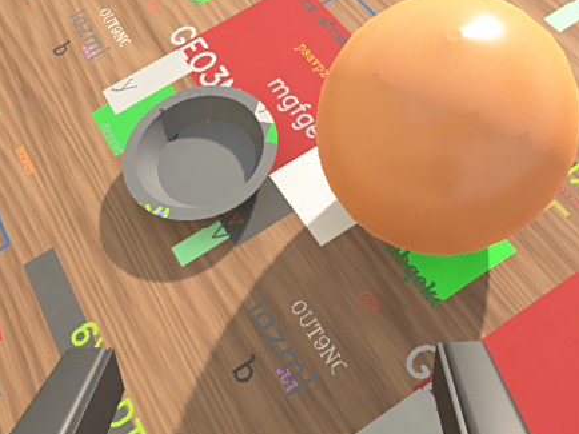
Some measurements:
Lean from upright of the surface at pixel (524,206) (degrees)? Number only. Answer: 13
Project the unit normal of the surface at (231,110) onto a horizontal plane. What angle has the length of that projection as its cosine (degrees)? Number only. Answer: 32
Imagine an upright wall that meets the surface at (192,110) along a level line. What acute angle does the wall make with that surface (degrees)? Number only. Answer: 32
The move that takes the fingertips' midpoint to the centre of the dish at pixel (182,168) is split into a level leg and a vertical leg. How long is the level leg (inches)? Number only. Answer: 4
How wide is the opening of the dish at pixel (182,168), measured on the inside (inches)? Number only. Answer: 2
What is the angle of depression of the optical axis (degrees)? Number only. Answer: 62
